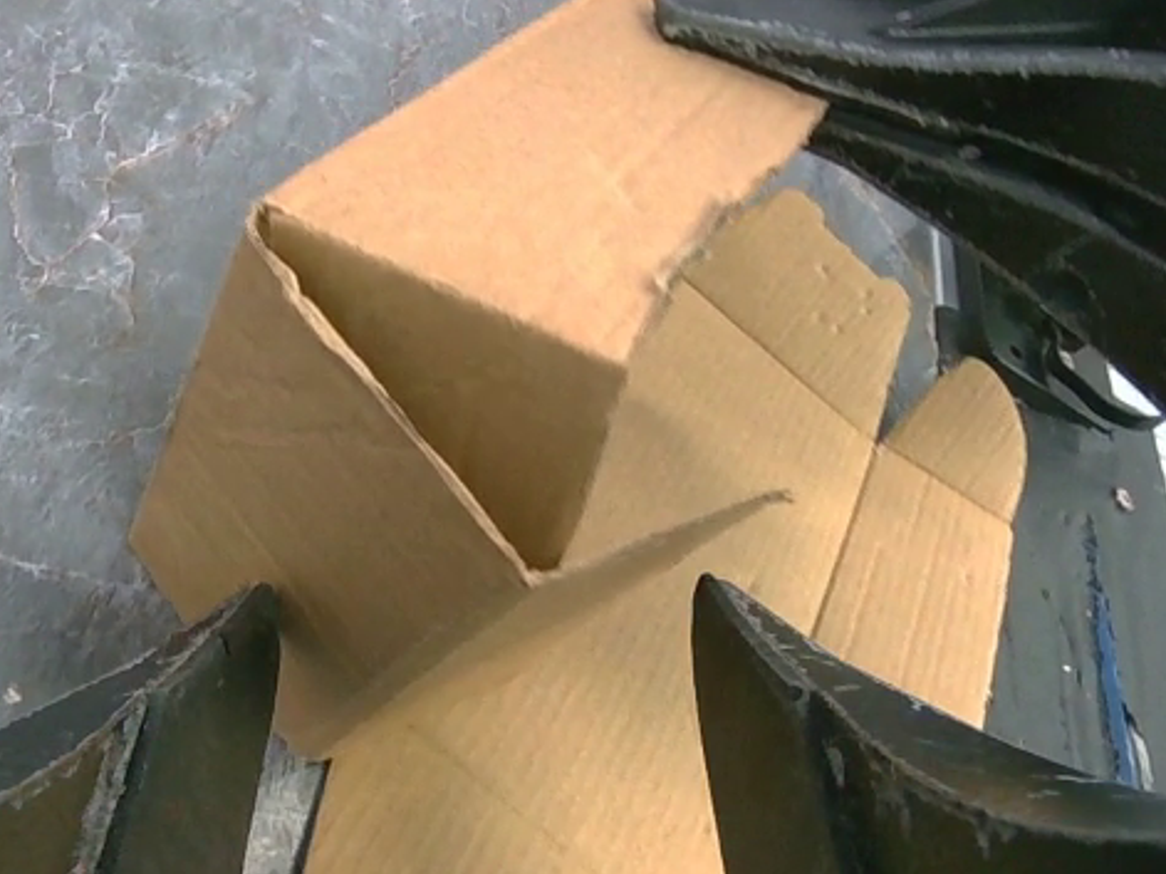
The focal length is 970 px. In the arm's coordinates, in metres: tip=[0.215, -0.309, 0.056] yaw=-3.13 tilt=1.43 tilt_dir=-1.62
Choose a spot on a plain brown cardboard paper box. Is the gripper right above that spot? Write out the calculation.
Plain brown cardboard paper box: pixel (459, 397)
Where the gripper would land: (387, 703)
Gap right in the image ~ -0.021 m (as if seen from straight overhead; perspective puts the point's pixel right of the landing spot)
Gap up in the image ~ 0.005 m
Image right, in the arm's axes = (cos(yaw), sin(yaw)) = (cos(-3.13), sin(-3.13)) = (-1.000, -0.012)
Image up, in the arm's axes = (-sin(yaw), cos(yaw)) = (0.012, -1.000)
Move = gap right * image right + gap up * image up = -0.021 * (-1.000, -0.012) + 0.005 * (0.012, -1.000) = (0.021, -0.005) m
Target = tip + move = (0.215, -0.309) + (0.021, -0.005) = (0.236, -0.314) m
Length of the move = sqrt(0.021**2 + (-0.005)**2) = 0.022 m
Lined up (within 0.02 m)? 0.022 >= 0.02, so no
